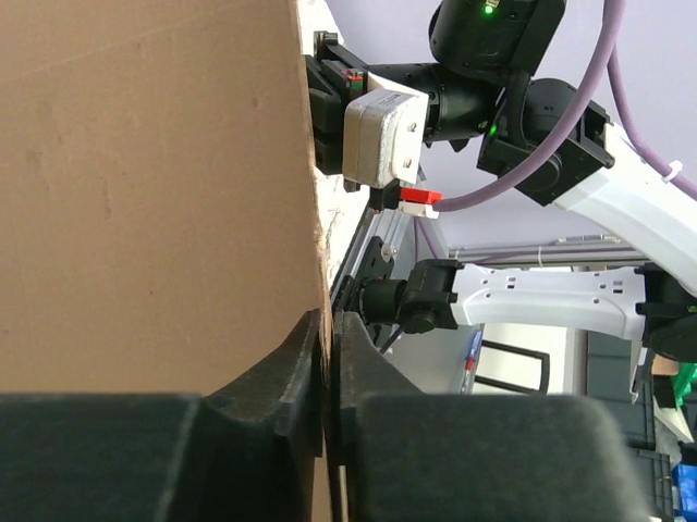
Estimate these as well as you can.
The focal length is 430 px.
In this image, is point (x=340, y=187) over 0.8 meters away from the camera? no
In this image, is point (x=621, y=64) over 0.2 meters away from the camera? yes
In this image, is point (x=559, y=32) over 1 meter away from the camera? no
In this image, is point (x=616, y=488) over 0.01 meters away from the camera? yes
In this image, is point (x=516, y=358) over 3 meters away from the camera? no
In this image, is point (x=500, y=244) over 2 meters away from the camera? no
